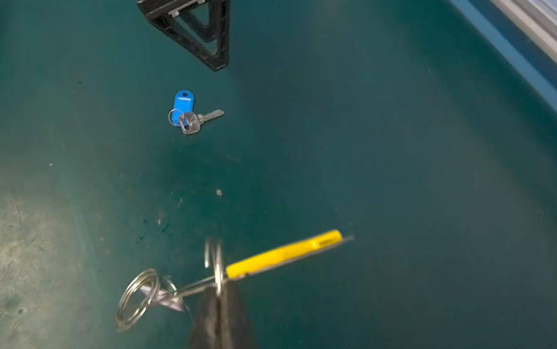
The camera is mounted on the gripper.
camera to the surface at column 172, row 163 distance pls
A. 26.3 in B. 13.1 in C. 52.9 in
B
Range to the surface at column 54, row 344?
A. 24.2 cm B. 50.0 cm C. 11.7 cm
A
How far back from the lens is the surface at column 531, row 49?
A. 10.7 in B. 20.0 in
B
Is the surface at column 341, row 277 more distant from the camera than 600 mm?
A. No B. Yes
A
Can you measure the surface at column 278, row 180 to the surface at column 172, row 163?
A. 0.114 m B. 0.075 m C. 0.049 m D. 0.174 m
A
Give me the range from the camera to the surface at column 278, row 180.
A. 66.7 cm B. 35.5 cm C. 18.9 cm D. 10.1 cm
B
